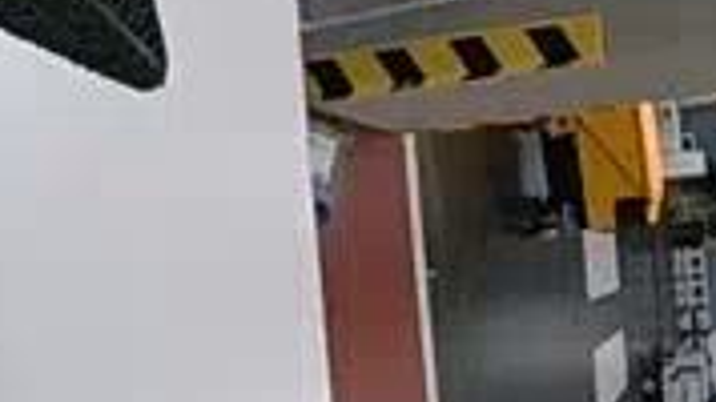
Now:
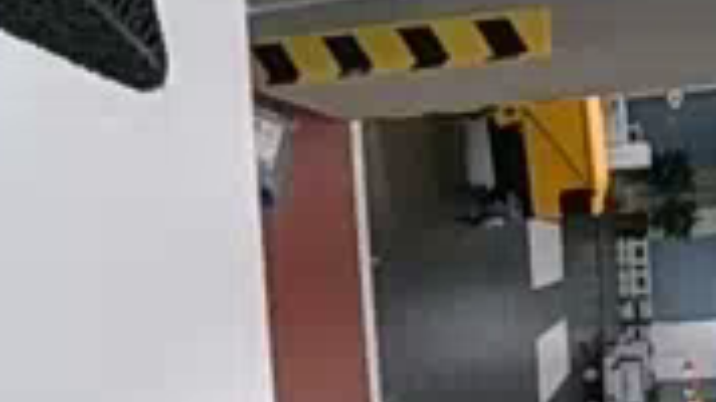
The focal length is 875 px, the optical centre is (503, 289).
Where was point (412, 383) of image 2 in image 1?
[470, 399]
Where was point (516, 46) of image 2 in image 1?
[568, 53]
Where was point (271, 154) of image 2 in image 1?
[326, 168]
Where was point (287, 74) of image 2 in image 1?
[341, 89]
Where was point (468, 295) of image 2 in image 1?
[524, 307]
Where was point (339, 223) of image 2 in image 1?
[395, 236]
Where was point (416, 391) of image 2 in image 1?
out of view
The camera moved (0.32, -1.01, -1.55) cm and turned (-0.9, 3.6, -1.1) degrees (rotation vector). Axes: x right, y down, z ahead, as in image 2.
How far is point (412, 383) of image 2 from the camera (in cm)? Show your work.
Match in image 1: (470, 399)
Lens distortion: small
With the camera's turn undone = (470, 399) rotated by (0.9, -3.6, 1.1) degrees = (413, 384)
Parallax in x = 413 - 412 = 1 px, too small to triangulate
Depth: about 376.5 cm
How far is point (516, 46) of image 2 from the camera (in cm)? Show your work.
Match in image 1: (568, 53)
Lens distortion: small
With the camera's turn undone = (568, 53) rotated by (0.9, -3.6, 1.1) degrees = (518, 40)
Parallax in y = 40 - 46 = -6 px, too small to triangulate
Depth: about 204.3 cm
